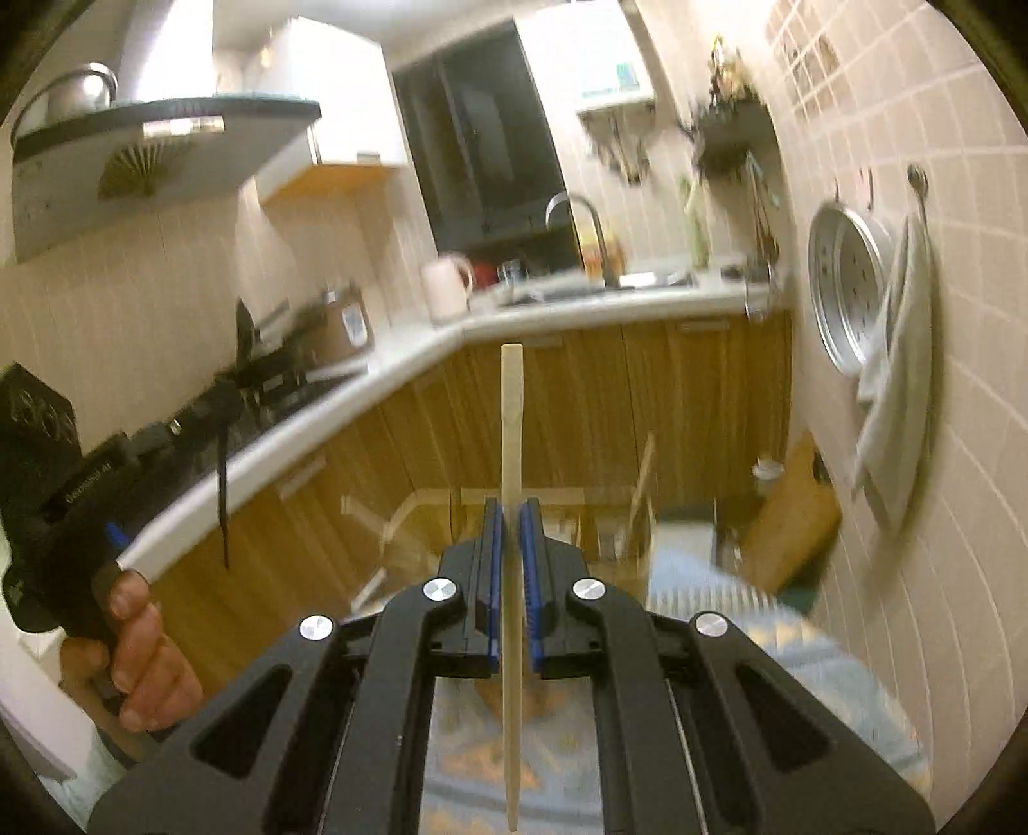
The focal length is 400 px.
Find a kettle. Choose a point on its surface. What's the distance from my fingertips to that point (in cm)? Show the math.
Where the fingertips would meet: pixel (515, 527), depth ≈ 12.9 cm
Kettle: pixel (448, 279), depth ≈ 135.6 cm
Ahead = object depth - fingertip depth = 135.6 - 12.9 = 122.7 cm
Right of the fingertips ≈ -23.4 cm
Down from the fingertips ≈ -53.8 cm
Total distance = sqrt(ahead^2 + right^2 + down^2) = sqrt(122.7^2 + (-23.4)^2 + (-53.8)^2) = 136.0 cm
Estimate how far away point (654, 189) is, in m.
1.323
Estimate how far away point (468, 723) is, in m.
0.252
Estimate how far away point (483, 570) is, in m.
0.093
